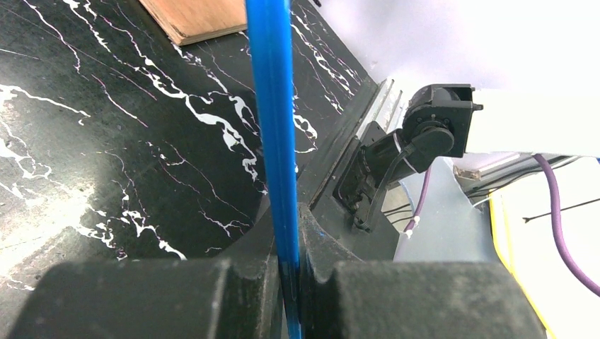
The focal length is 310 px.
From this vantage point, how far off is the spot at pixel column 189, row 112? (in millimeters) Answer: Close to 275 mm.
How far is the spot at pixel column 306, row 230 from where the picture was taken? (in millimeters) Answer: Roughly 102 mm.
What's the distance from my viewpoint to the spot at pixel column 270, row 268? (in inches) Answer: Roughly 3 in.
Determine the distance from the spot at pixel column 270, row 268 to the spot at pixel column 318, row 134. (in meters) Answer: Somewhere around 0.33 m.
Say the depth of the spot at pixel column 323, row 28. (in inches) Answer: I'd estimate 21 in.
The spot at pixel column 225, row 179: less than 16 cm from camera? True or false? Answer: false
